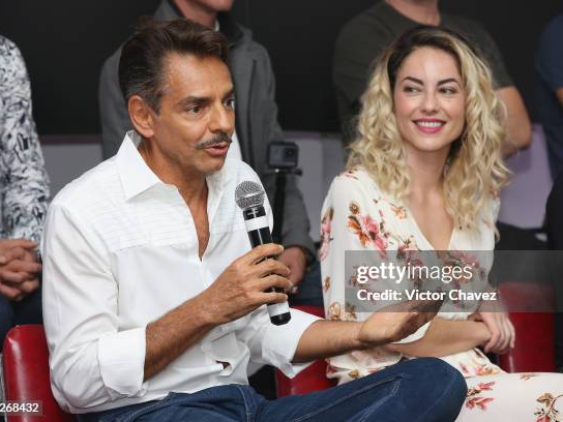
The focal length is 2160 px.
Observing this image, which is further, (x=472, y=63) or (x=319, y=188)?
(x=319, y=188)

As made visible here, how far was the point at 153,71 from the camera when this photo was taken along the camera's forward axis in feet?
15.2

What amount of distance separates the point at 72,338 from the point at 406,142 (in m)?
1.81

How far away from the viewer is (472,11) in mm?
8400

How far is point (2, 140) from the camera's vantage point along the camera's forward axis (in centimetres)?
598

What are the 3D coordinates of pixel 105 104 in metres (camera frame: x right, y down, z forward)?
(-0.51, -0.31, 6.26)

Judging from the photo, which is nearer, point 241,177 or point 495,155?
point 241,177

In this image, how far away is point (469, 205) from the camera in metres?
5.82

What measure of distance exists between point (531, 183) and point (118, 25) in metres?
1.87

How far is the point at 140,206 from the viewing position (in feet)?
15.0

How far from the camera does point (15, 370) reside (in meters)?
4.54

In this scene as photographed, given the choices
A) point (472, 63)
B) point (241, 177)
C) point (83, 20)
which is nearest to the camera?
point (241, 177)

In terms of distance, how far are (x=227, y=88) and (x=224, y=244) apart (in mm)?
361

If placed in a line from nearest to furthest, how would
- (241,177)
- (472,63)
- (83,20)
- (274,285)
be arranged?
(274,285)
(241,177)
(472,63)
(83,20)

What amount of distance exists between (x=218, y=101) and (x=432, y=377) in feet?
2.48

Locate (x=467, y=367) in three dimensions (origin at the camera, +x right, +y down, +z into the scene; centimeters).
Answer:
(46, 39, 537)

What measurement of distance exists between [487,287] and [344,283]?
0.68 metres

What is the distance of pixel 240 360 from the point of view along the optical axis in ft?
15.5

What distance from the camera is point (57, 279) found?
14.2 feet

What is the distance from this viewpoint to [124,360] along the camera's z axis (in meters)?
4.24

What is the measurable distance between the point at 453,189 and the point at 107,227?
5.48 feet

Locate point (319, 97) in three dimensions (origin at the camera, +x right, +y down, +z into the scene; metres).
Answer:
(0.14, -0.42, 7.94)
